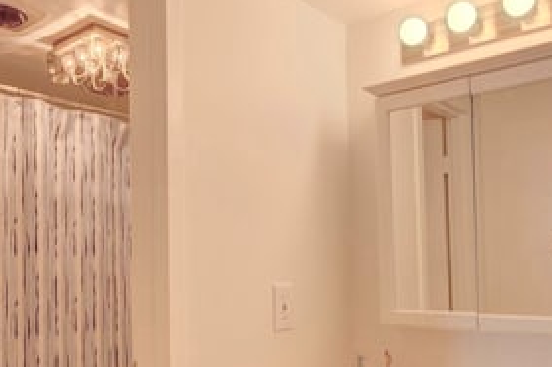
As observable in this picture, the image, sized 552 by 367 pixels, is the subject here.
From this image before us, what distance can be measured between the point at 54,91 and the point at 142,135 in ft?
5.33

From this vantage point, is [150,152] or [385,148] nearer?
[150,152]

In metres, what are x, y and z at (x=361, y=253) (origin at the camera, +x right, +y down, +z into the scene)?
(0.29, 0.24, 1.69)

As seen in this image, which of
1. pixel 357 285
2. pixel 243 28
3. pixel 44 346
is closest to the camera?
pixel 243 28

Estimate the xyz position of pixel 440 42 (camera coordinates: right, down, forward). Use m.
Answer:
(0.49, -0.41, 1.56)

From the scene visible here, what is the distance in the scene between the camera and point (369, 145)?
170 centimetres

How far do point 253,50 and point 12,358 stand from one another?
151 cm

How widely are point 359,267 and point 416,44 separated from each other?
72 centimetres

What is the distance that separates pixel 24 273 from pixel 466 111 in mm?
1756

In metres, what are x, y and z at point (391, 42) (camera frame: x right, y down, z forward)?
(0.37, -0.45, 1.69)

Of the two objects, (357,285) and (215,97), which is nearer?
(215,97)

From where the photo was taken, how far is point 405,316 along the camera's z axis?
1474 millimetres

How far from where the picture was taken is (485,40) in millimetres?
1465

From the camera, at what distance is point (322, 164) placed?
165 centimetres

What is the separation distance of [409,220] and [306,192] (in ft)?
1.04

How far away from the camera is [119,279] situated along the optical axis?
8.01 feet

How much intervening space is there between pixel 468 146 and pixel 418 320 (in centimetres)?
51

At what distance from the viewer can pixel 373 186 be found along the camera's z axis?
1.68 m

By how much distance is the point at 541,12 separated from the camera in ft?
4.54

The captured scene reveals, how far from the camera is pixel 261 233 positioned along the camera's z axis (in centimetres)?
141

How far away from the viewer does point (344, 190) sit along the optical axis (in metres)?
1.72

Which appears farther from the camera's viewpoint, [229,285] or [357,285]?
[357,285]

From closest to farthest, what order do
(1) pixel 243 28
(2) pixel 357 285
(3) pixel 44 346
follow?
(1) pixel 243 28 < (2) pixel 357 285 < (3) pixel 44 346
